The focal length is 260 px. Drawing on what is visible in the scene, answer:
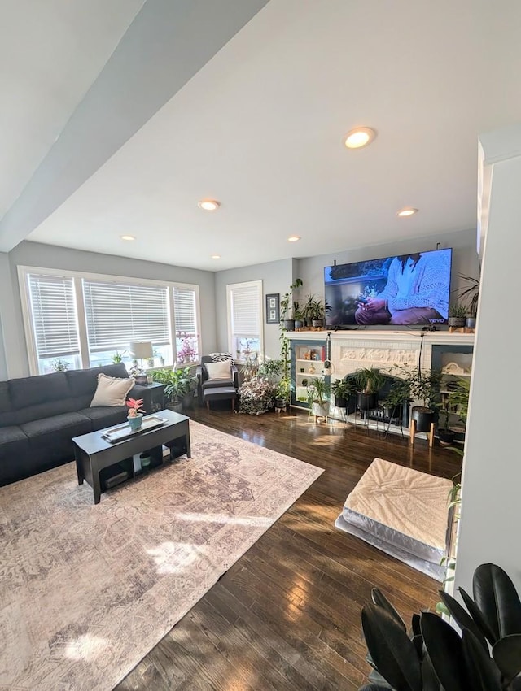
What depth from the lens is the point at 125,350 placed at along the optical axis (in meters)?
4.23

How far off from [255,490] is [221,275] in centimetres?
415

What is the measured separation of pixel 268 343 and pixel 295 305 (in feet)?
2.91

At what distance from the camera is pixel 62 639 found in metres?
1.26

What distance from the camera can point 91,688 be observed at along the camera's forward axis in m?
1.10

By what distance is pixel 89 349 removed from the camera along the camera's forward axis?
3.82 meters

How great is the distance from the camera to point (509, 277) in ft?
2.18

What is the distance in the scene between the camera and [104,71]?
1127mm

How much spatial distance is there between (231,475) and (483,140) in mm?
2751

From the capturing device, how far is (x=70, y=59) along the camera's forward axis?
1.09 metres

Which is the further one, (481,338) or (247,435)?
(247,435)

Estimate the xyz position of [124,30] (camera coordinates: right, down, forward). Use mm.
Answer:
(-513, -1193, 984)

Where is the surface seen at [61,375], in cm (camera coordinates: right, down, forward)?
(-253, 39, 331)

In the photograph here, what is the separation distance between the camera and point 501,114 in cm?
131

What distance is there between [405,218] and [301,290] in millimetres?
1972

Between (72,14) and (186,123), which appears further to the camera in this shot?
(186,123)

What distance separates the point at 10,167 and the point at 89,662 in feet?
9.64

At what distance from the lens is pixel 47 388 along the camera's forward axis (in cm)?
316

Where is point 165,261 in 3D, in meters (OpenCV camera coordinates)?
(-1.61, -1.43, 4.42)

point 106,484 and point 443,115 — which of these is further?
point 106,484

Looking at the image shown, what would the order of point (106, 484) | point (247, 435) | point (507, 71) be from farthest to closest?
point (247, 435) → point (106, 484) → point (507, 71)

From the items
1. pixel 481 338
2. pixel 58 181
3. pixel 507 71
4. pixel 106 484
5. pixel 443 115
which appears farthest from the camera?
pixel 106 484

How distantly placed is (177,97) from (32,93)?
720mm
